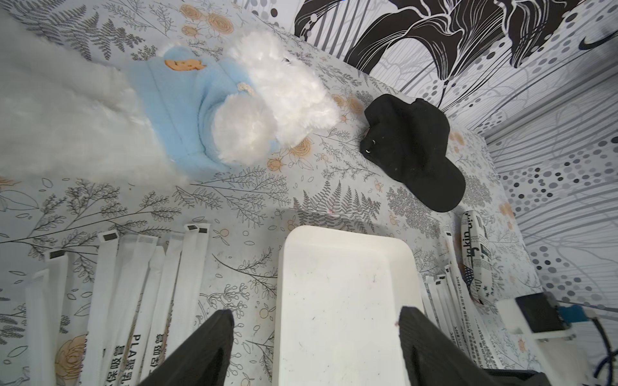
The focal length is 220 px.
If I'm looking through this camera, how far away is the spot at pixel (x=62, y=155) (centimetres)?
12.4

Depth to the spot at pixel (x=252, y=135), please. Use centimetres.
14.7

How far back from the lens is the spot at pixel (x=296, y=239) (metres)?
0.237

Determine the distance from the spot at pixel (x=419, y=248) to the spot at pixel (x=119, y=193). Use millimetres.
402

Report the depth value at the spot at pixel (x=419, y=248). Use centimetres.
36.3

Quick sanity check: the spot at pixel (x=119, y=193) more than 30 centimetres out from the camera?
no

